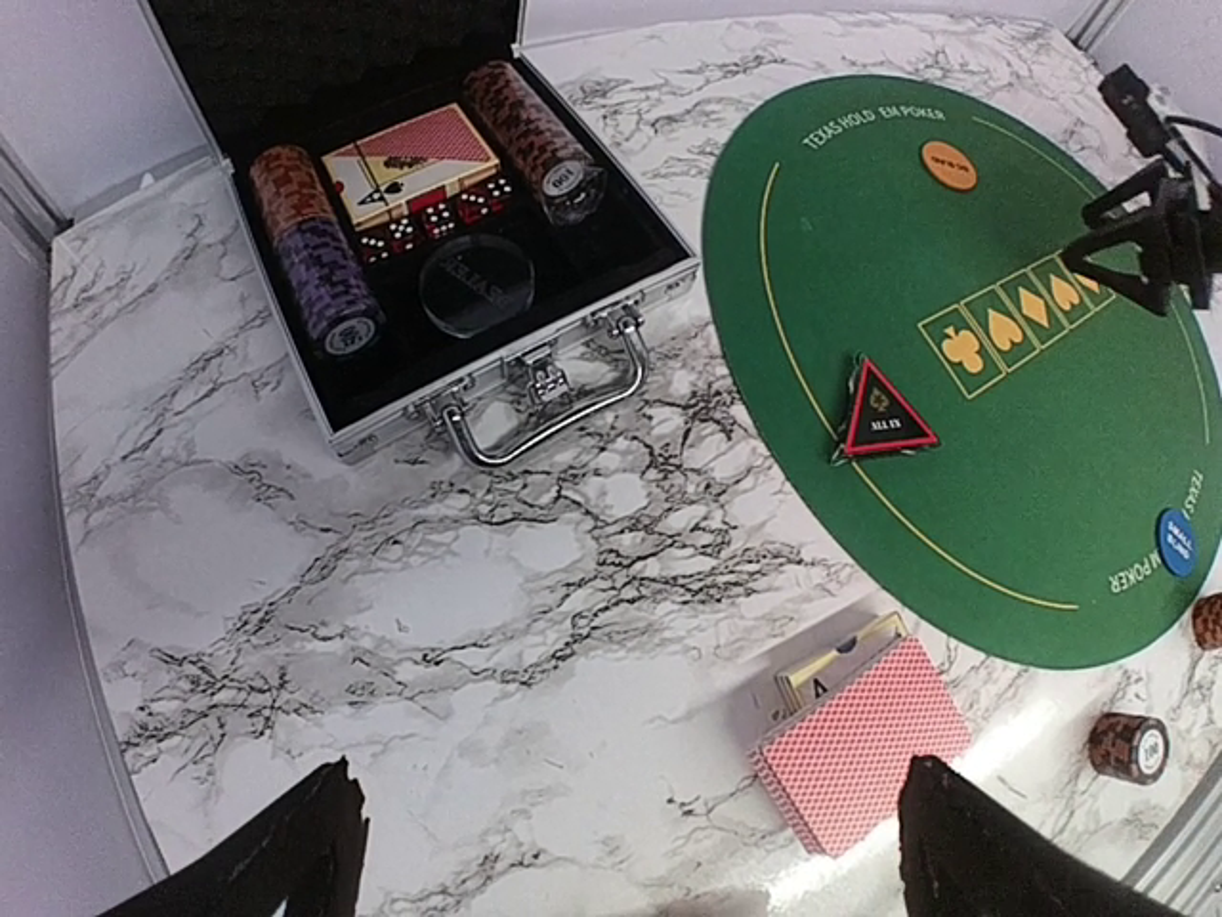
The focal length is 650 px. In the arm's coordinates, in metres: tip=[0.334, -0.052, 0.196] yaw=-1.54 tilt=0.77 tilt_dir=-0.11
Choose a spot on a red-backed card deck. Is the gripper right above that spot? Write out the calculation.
Red-backed card deck: pixel (833, 763)
Going straight down, the gripper lands at: (575, 728)
Error right in the picture ≈ 0.106 m
Error up in the picture ≈ -0.019 m
Picture right, in the arm's axes = (cos(yaw), sin(yaw)) = (cos(-1.54), sin(-1.54)) = (0.031, -1.000)
Picture up, in the arm's axes = (-sin(yaw), cos(yaw)) = (1.000, 0.031)
Move = error right × picture right + error up × picture up = 0.106 × (0.031, -1.000) + (-0.019) × (1.000, 0.031) = (-0.016, -0.107) m
New position = tip + move = (0.334, -0.052) + (-0.016, -0.107) = (0.318, -0.159) m
Distance to move = √((-0.016)² + (-0.107)²) = 0.108 m
Lined up (within 0.02 m)? 0.108 ≥ 0.02, so no
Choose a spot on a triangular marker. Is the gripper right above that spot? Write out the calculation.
Triangular marker: pixel (884, 425)
Going straight down, the gripper lands at: (575, 728)
Error right in the picture ≈ 0.164 m
Error up in the picture ≈ 0.146 m
Picture right, in the arm's axes = (cos(yaw), sin(yaw)) = (cos(-1.54), sin(-1.54)) = (0.031, -1.000)
Picture up, in the arm's axes = (-sin(yaw), cos(yaw)) = (1.000, 0.031)
Move = error right × picture right + error up × picture up = 0.164 × (0.031, -1.000) + 0.146 × (1.000, 0.031) = (0.151, -0.159) m
New position = tip + move = (0.334, -0.052) + (0.151, -0.159) = (0.485, -0.211) m
Distance to move = √(0.151² + (-0.159)²) = 0.219 m
Lined up (within 0.02 m)? 0.219 ≥ 0.02, so no
